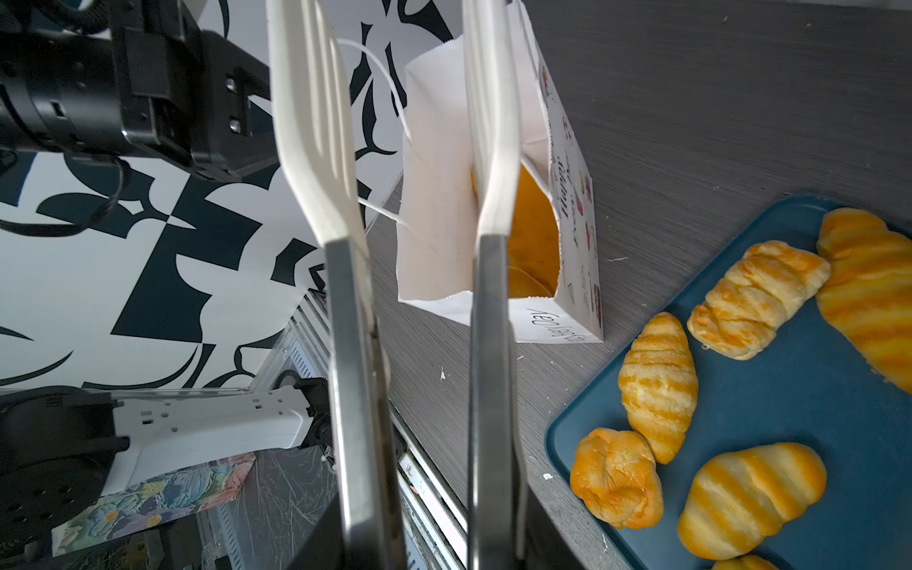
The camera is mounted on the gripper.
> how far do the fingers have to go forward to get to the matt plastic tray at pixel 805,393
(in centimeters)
I'd say 15.7 cm.
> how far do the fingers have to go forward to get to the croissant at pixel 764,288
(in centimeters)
I'd say 19.8 cm.
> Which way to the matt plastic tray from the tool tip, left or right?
The answer is right.
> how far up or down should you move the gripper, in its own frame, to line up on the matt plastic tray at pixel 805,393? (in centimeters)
It's 12.4 cm down.
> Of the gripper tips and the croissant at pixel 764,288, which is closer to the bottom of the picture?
The gripper tips are nearer the bottom of the picture than the croissant at pixel 764,288.
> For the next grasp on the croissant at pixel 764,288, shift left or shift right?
The croissant at pixel 764,288? right.
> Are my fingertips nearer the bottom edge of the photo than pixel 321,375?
Yes.
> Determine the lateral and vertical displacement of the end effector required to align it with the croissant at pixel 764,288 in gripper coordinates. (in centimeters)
Move the gripper 30.8 cm right and 4.4 cm down.
